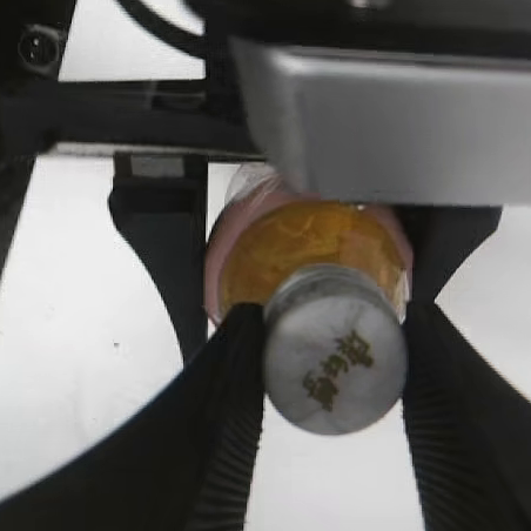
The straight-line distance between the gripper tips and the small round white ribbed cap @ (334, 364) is 1.1 centimetres.
